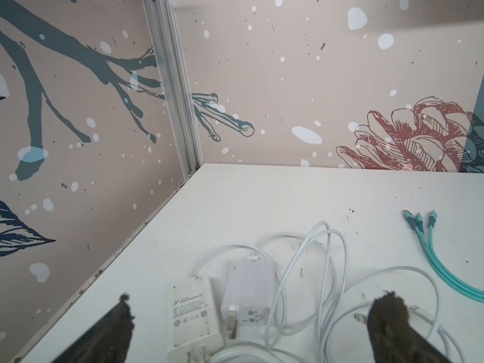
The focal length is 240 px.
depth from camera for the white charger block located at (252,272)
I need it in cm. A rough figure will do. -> 24 centimeters
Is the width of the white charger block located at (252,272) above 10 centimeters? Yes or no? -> no
